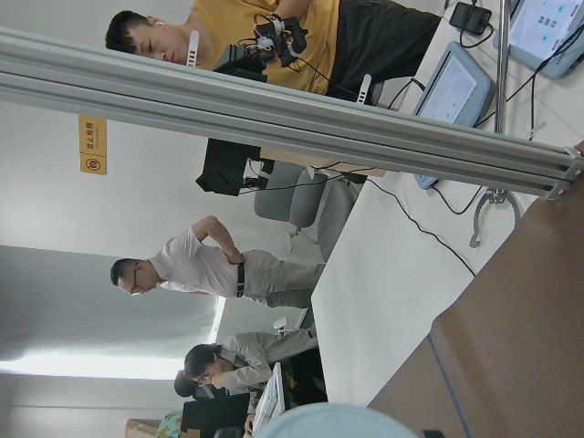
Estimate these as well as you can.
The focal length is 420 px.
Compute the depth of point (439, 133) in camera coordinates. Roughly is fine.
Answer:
It's 47 centimeters away.
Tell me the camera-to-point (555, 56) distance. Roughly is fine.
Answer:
Depth: 69 centimeters.
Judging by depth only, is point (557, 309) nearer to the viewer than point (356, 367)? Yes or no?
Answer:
Yes.
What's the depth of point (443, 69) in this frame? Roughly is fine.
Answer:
Looks like 101 centimeters.
